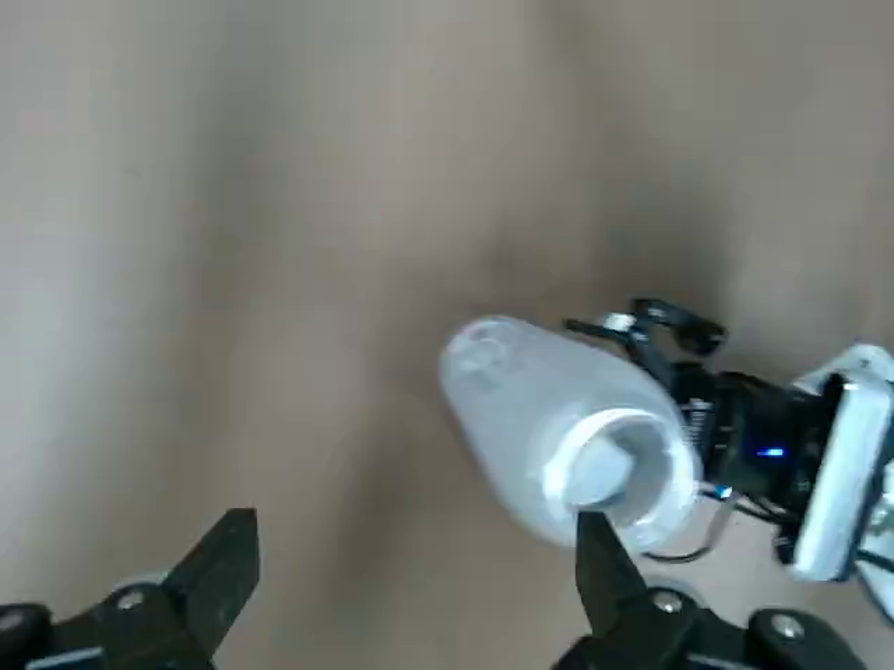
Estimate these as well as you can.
the ice cube at [604, 472] horizontal offset from tool tip (mm; positive means right) = 88
the ice cube at [604, 472] distance to camera (mm) = 286
